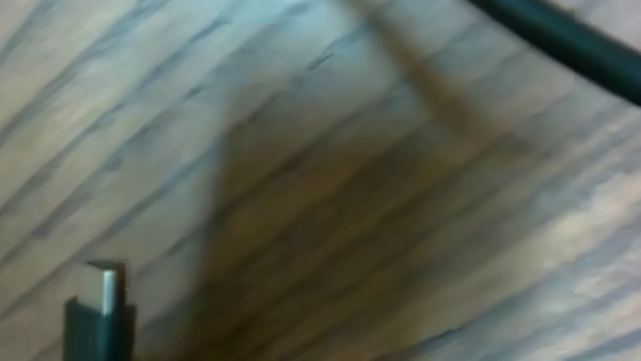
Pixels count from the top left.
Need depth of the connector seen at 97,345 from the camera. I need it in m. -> 0.097 meters.
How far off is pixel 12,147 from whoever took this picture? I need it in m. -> 0.096 meters.
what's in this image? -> A blurry close-up of a wood-grain surface with a small metal-tipped connector at the lower left, part of a dark cable at the upper right, and a brownish shadow across the middle.
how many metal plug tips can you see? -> There's one metal plug tip visible.
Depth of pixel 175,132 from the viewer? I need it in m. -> 0.097 meters.
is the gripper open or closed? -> Can't tell, no gripper fingers are clearly visible in this view.
